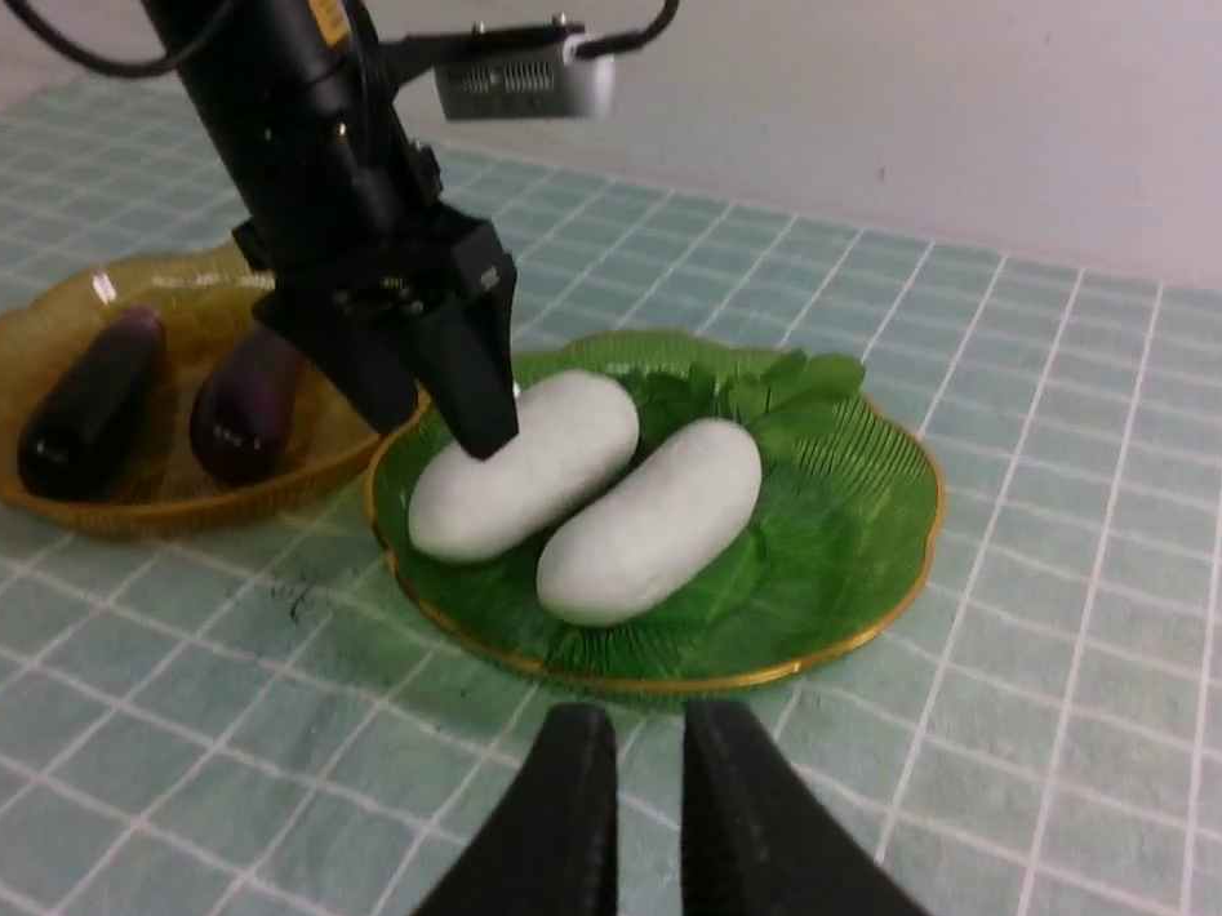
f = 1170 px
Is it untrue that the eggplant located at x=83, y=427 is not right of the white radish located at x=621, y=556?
no
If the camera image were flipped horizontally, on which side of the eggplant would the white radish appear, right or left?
left
